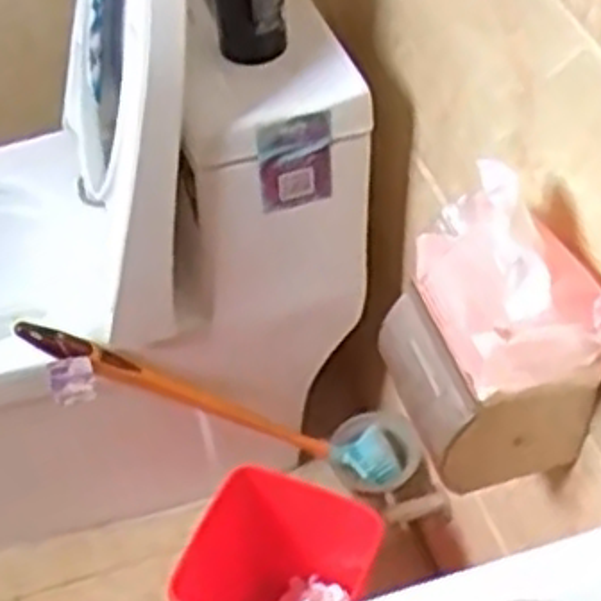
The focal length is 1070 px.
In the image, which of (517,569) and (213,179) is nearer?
(517,569)

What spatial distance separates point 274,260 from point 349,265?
92mm

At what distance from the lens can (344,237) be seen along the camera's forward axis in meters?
1.086

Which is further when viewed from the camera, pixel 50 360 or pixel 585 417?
pixel 50 360

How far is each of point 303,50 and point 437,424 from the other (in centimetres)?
37.0

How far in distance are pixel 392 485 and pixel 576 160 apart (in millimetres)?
596

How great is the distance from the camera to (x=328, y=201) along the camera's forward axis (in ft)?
3.413

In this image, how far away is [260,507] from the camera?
1131 mm

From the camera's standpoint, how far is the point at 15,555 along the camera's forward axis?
4.380ft

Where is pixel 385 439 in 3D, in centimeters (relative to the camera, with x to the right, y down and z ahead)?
(10.1, 16.5, 127.8)

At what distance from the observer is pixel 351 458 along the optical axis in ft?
4.159

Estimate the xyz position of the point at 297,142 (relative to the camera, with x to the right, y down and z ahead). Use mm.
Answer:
(-2, -145, 972)

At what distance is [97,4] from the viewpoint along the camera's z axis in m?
1.033

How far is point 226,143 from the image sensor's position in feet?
3.140

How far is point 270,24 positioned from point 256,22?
0.044ft

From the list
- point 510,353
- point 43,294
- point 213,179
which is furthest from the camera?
point 43,294

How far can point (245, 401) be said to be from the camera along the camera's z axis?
1.203 meters

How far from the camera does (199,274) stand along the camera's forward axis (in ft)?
3.432

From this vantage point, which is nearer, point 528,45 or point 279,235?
point 528,45

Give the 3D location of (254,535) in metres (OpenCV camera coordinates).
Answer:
(-0.048, 0.246, 1.127)

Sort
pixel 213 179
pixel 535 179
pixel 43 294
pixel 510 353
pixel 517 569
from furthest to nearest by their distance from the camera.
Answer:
pixel 43 294 → pixel 213 179 → pixel 535 179 → pixel 510 353 → pixel 517 569

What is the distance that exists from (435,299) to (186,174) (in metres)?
0.293

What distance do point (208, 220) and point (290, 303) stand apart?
16.2 cm
